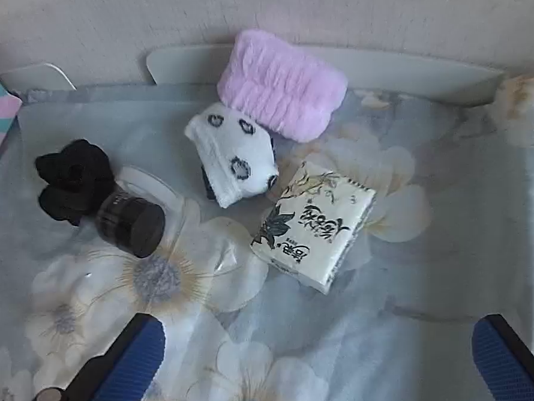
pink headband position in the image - (282, 92)
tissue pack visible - yes
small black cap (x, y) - (139, 227)
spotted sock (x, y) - (234, 158)
